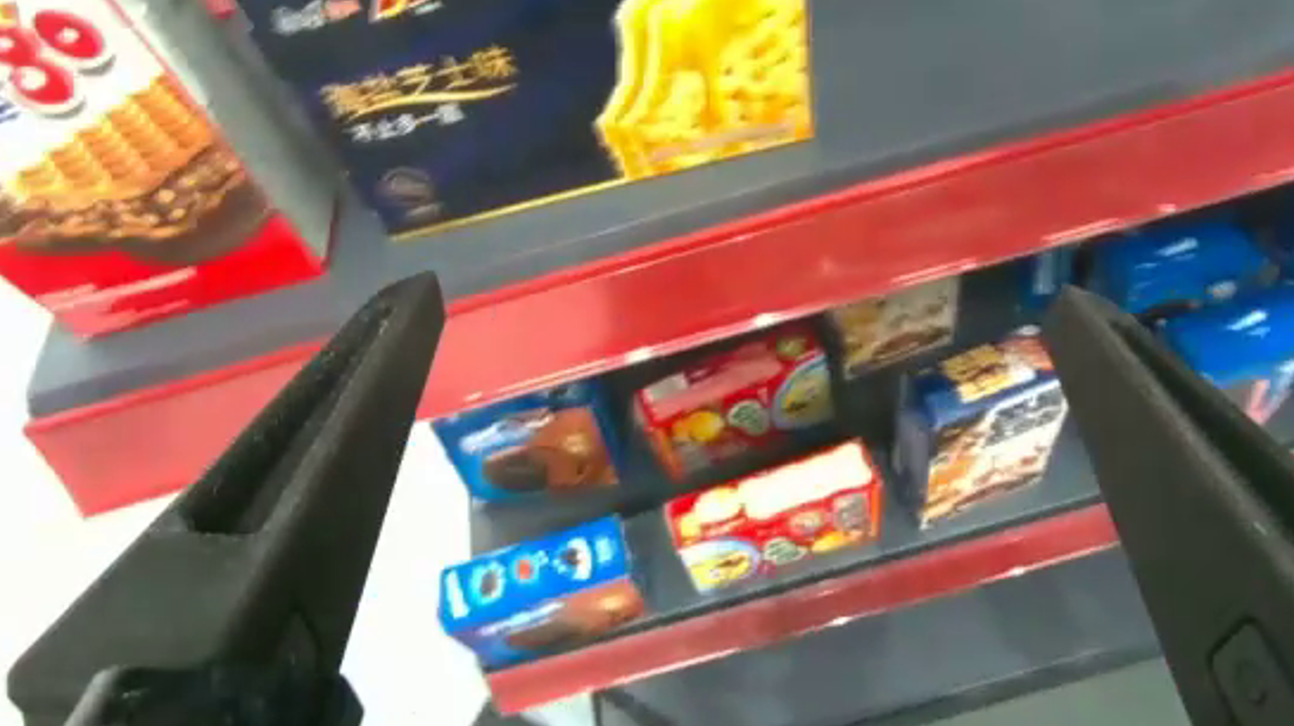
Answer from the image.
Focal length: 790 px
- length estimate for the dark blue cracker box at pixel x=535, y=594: 0.132 meters
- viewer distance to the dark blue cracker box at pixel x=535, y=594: 0.534 meters
